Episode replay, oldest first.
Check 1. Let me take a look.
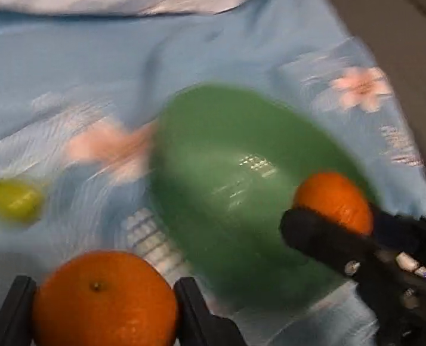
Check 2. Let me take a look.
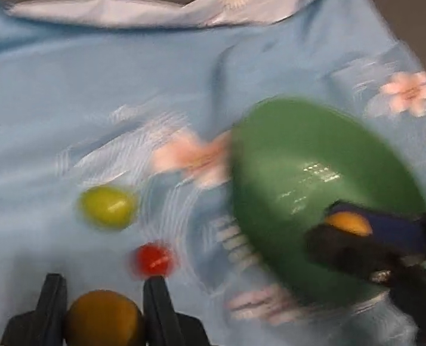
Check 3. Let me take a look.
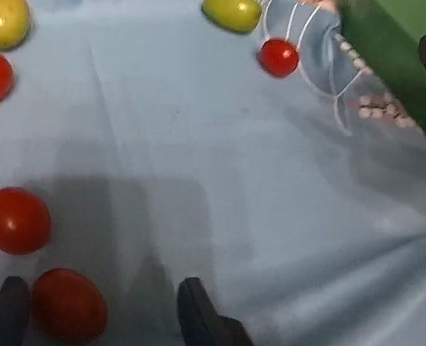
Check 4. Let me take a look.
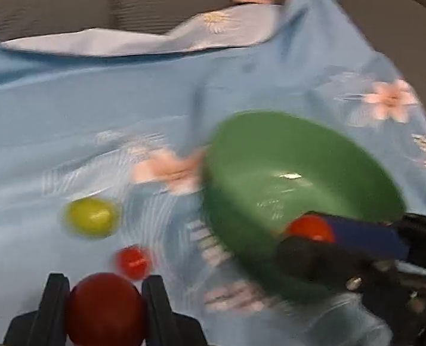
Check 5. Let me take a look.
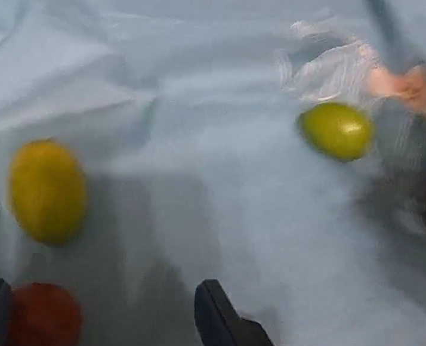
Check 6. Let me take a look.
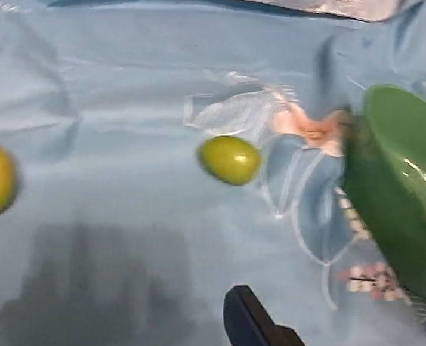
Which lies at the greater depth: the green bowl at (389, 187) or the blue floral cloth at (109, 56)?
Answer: the blue floral cloth
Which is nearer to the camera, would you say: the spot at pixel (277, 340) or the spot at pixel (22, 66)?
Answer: the spot at pixel (277, 340)
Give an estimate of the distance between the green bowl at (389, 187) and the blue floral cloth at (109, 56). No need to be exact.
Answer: 283 millimetres
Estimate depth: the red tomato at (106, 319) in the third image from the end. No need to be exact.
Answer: 93 millimetres
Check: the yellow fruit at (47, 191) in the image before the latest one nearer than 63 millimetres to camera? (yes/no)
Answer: no
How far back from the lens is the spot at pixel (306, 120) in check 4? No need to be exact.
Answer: 409 millimetres
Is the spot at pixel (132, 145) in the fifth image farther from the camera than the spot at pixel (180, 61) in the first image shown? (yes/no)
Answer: no
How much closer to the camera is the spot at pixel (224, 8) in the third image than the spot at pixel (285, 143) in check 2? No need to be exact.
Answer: 116 millimetres
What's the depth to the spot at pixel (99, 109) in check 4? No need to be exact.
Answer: 460 millimetres
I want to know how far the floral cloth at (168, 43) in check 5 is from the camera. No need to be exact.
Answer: 240 millimetres
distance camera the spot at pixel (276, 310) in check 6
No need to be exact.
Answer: 218 millimetres
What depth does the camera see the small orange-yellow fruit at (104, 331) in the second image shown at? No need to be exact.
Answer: 94 millimetres
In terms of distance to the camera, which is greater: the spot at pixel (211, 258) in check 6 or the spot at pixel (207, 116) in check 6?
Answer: the spot at pixel (207, 116) in check 6
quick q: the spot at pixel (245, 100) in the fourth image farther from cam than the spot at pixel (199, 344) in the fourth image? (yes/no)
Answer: yes
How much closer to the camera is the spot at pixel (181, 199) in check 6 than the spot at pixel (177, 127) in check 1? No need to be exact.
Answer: 50 millimetres
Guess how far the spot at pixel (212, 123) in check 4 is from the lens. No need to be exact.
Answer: 461 millimetres
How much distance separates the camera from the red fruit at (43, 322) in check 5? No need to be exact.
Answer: 105 millimetres
